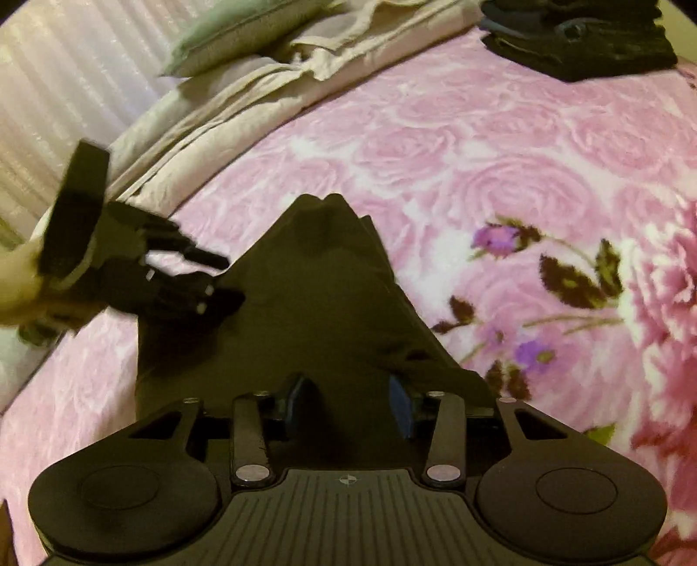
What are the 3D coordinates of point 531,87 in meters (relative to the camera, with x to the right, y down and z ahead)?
(0.249, -0.287, 0.317)

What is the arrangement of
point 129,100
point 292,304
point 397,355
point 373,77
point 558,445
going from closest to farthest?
point 558,445
point 397,355
point 292,304
point 373,77
point 129,100

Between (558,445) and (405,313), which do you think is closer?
(558,445)

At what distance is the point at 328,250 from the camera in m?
0.229

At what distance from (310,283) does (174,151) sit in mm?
451

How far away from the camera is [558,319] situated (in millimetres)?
159

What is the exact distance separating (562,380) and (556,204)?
14.1 cm

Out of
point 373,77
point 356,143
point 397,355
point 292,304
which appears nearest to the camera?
point 397,355

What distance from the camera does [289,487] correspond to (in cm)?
5.4

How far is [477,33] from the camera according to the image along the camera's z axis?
50.3cm

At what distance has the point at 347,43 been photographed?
465mm

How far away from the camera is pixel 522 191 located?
230 millimetres

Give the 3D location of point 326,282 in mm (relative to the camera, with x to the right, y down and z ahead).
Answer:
(-13, -12, 213)

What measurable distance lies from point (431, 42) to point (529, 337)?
67.8 cm

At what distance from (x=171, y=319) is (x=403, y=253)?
18.6cm

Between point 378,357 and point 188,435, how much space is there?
0.379ft

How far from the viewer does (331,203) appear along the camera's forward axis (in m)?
0.261

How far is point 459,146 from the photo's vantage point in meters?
0.298

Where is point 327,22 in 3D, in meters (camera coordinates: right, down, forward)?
(-0.036, -0.525, 0.451)

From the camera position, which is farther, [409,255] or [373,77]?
[373,77]

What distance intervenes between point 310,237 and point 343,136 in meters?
0.238

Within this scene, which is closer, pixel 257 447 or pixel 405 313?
pixel 257 447

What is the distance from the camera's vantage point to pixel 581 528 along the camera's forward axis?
3.4 cm
